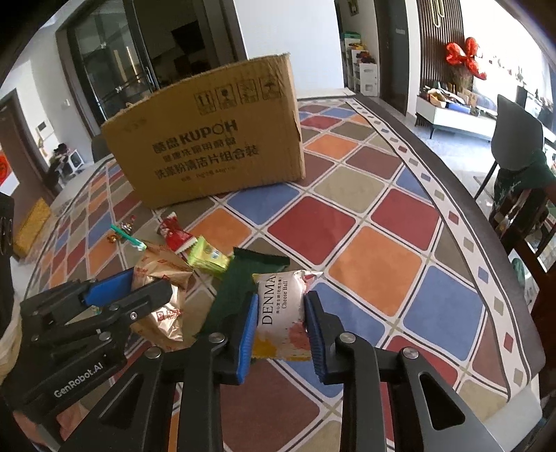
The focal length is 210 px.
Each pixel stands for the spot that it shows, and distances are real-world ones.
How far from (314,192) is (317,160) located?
0.242ft

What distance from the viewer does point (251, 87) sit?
0.160 meters

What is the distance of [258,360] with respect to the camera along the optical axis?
5.49 inches

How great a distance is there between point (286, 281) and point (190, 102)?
0.614 feet

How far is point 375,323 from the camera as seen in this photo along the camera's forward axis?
141 mm

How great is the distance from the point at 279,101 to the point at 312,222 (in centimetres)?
12.5

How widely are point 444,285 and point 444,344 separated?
0.053 metres

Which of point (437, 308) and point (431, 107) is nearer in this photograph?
point (437, 308)

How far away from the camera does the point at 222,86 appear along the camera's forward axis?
157mm

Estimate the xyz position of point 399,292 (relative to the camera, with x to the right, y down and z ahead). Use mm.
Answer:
(96, 43, 152)

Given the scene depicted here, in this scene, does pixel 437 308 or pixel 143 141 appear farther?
pixel 143 141

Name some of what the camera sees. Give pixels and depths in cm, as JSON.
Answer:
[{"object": "yellow-green packet", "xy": [208, 257], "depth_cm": 18.3}, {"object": "dark green packet", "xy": [239, 278], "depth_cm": 16.5}, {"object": "gold packet", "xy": [163, 313], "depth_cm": 13.3}]

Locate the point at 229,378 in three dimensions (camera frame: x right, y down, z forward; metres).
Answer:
(-0.018, 0.049, 0.062)

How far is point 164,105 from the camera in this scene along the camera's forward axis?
0.161 m

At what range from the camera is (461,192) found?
20.4cm

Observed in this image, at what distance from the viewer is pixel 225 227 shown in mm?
230

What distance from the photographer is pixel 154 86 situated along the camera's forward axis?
1.099m

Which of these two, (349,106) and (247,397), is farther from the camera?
(349,106)
